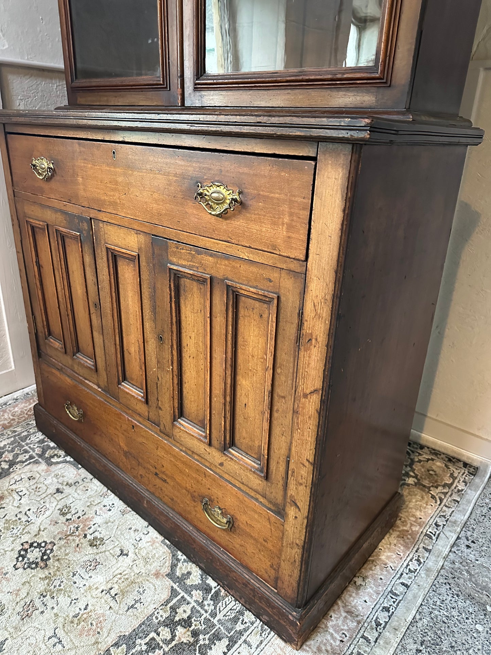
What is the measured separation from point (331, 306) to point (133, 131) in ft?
1.84

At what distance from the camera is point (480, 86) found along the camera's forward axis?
1.25 metres

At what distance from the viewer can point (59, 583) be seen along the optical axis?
1.14m

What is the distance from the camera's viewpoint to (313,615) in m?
1.03

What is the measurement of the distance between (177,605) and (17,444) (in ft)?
2.83

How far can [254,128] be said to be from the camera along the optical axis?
730mm

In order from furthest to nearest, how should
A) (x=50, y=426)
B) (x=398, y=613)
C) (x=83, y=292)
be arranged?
1. (x=50, y=426)
2. (x=83, y=292)
3. (x=398, y=613)

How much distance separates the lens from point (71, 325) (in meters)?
1.37

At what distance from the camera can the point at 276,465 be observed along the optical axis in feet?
3.06

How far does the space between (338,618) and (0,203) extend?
1667 millimetres

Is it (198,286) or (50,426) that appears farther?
(50,426)

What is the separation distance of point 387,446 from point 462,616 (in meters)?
0.42

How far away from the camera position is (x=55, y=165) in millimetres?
1188

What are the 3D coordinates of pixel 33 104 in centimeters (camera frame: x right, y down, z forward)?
(-77, -80, 167)

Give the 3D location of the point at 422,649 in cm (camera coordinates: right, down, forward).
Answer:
(39, 71, 102)

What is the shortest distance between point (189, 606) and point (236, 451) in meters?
0.41

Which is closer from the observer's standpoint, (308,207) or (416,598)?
(308,207)

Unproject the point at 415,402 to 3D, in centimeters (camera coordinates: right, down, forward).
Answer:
(45, 20, 121)

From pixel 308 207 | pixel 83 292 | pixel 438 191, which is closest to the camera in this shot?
pixel 308 207

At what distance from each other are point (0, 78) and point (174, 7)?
2.97 feet

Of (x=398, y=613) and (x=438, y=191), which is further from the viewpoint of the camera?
(x=398, y=613)

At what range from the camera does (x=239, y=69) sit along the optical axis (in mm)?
928

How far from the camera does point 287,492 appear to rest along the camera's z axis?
0.91 m
